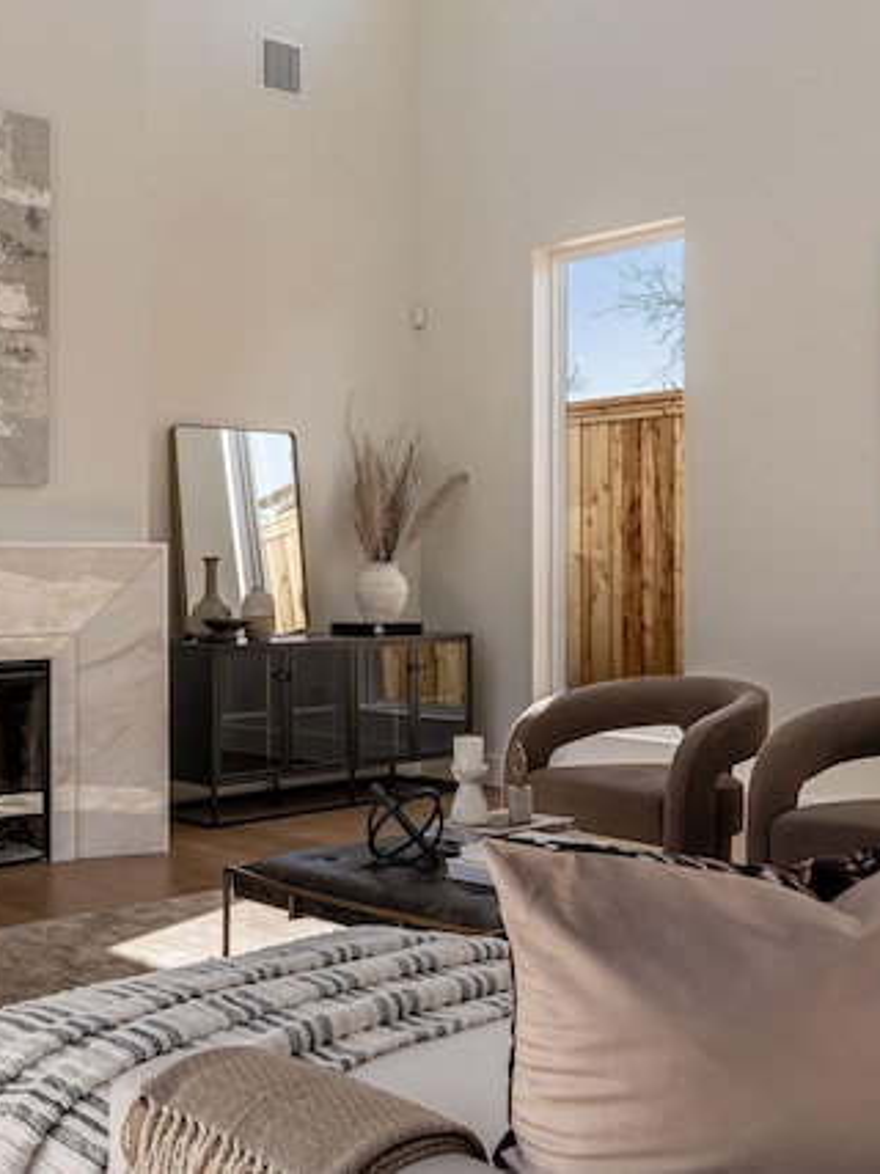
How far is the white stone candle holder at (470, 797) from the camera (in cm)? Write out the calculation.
Edges: (470, 770), (470, 826)
Actual span: about 14.3 cm
Apparent span = 826 - 770 = 56 px
Focal length: about 1460 px
Depth = focal length * actual span / apparent span = 1460 * 14.3 / 56 = 372.8 cm
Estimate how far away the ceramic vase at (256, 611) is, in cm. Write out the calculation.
Edges: (258, 585), (257, 644)
Actual span: about 25.6 cm
Apparent span = sqrt((258 - 257)^2 + (644 - 585)^2) = 59 px
Depth = focal length * actual span / apparent span = 1460 * 25.6 / 59 = 633.5 cm
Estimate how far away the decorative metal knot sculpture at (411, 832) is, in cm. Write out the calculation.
Edges: (421, 786), (421, 870)
Actual span: about 20.1 cm
Apparent span = 870 - 786 = 84 px
Depth = focal length * actual span / apparent span = 1460 * 20.1 / 84 = 349.4 cm
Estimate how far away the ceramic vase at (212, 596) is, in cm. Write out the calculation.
Edges: (204, 556), (220, 621)
Actual span: about 28.7 cm
Apparent span = sqrt((220 - 204)^2 + (621 - 556)^2) = 67 px
Depth = focal length * actual span / apparent span = 1460 * 28.7 / 67 = 625.4 cm
